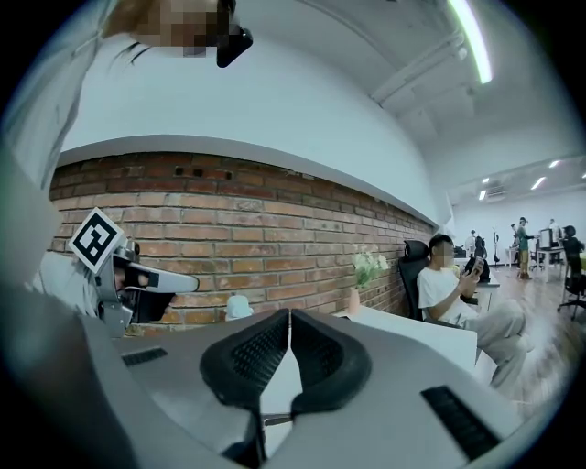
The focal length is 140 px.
the spot at pixel 306,163 depth value: 512 mm
camera depth of the spot at pixel 299,123: 488 mm
3D distance between the spot at pixel 341,237 and the spot at pixel 306,163: 403 mm
sensor-to-spot at pixel 341,237 distance: 698 mm
range to the spot at pixel 377,304: 804 mm
depth reading for the spot at pixel 274,303: 509 mm
